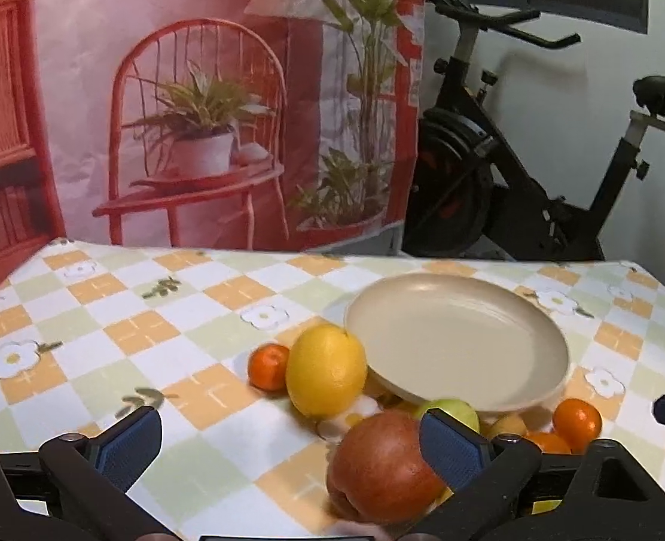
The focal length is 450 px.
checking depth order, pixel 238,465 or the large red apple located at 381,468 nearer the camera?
the large red apple located at 381,468
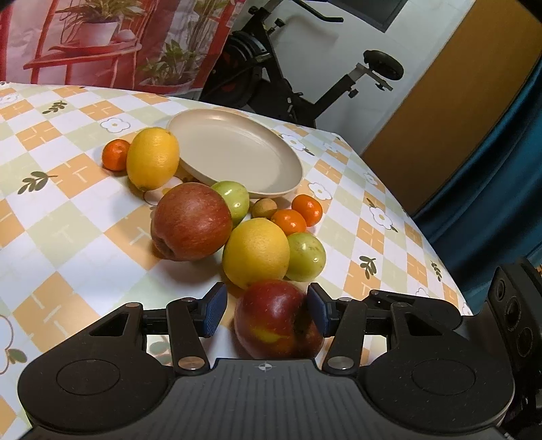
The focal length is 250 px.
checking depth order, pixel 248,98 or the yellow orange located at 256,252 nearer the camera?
the yellow orange located at 256,252
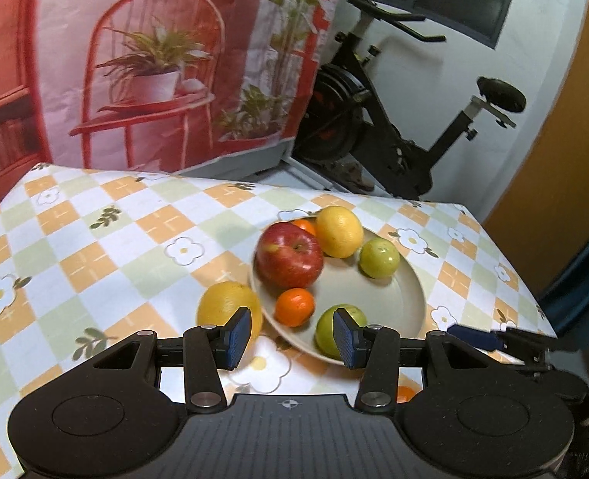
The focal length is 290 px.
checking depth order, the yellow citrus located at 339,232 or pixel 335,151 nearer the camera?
the yellow citrus located at 339,232
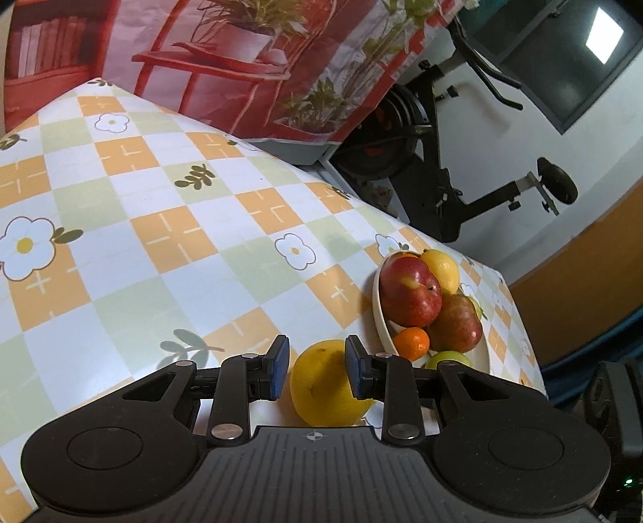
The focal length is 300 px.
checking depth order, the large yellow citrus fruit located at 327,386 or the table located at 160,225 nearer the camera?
the large yellow citrus fruit
